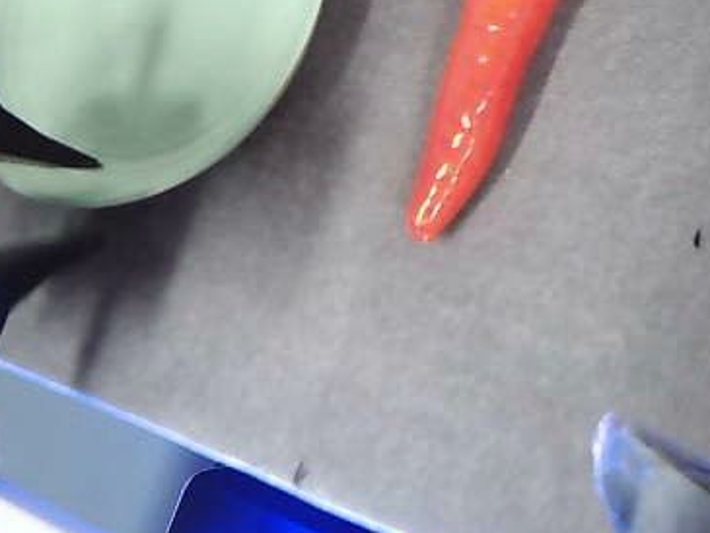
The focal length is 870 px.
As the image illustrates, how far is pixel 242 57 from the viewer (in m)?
0.379

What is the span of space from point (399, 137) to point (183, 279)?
10.8 centimetres

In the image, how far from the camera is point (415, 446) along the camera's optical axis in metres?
0.319

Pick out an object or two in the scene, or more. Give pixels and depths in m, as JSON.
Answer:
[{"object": "carrot", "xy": [500, 18], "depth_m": 0.309}]

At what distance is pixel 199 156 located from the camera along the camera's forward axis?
35.8cm

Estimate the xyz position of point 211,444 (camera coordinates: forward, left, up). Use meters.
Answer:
(0.347, 0.057, -0.071)

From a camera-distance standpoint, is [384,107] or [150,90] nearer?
[384,107]

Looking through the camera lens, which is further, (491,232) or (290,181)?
(290,181)

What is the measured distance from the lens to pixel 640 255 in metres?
0.306

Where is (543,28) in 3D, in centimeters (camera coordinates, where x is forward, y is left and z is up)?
(31.7, -6.7, 8.5)

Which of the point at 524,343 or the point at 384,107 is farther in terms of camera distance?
the point at 384,107

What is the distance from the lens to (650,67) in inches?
12.53

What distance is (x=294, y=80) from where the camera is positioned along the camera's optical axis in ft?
1.212

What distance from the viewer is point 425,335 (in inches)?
12.85

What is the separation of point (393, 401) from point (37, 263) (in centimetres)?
15.1

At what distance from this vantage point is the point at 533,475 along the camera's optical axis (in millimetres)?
303

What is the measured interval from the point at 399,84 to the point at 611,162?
89 millimetres

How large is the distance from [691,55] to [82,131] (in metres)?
0.259
